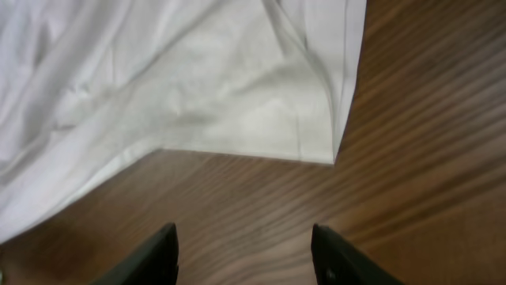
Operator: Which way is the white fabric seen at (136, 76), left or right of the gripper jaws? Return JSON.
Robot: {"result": "left"}
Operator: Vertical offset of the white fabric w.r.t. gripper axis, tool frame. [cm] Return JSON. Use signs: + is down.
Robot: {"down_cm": -3.2}
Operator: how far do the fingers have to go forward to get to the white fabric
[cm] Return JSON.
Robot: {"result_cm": 14.2}
